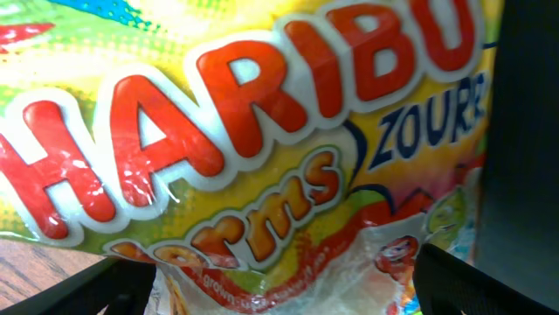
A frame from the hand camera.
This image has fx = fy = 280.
**Question:** in gripper frame, up/down to the Haribo bag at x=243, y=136?
a. 5.3 centimetres up
b. 5.3 centimetres down
**Answer:** a

**Question:** Give the horizontal offset in the image from the fingertips to the Haribo bag.
**Answer:** 0.6 centimetres to the left

